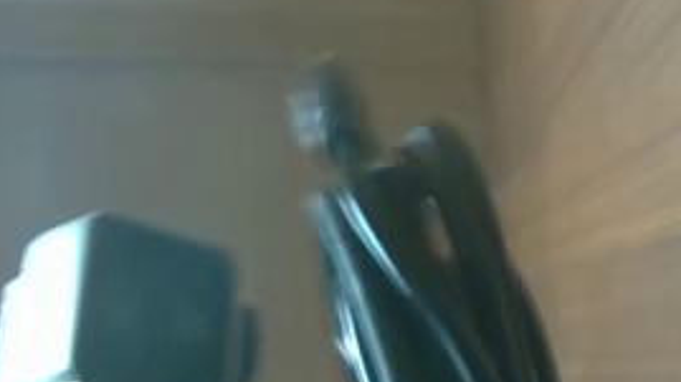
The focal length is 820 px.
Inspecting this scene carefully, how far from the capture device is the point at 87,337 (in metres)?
0.19

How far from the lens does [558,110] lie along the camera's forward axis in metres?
0.62

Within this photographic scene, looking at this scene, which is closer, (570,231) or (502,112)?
(570,231)

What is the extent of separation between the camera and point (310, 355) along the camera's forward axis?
939 millimetres

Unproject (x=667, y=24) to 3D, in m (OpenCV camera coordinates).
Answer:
(0.165, -0.086, 0.400)

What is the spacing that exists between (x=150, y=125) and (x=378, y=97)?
260 mm

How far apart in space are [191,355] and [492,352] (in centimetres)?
12.8

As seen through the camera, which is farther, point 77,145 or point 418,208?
point 77,145

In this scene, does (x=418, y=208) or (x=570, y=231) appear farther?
(x=570, y=231)

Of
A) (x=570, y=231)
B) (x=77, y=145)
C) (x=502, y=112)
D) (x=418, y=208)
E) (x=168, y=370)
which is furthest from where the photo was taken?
(x=77, y=145)

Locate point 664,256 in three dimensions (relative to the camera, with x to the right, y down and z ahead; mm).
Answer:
(171, 34, 410)

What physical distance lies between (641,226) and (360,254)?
0.39m

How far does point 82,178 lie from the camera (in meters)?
1.00

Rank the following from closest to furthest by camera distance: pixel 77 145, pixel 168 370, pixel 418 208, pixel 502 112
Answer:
1. pixel 418 208
2. pixel 168 370
3. pixel 502 112
4. pixel 77 145

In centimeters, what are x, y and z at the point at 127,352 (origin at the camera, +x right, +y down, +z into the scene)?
(-4.6, 3.7, 19.4)

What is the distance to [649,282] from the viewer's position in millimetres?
433

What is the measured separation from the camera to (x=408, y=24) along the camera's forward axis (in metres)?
0.99

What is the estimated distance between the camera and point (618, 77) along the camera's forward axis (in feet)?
1.57

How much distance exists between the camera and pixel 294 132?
98.8 cm

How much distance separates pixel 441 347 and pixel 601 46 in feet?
1.53

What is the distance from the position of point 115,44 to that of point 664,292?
776 mm

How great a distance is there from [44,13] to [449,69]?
0.46 meters

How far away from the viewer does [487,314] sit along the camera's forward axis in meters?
0.09
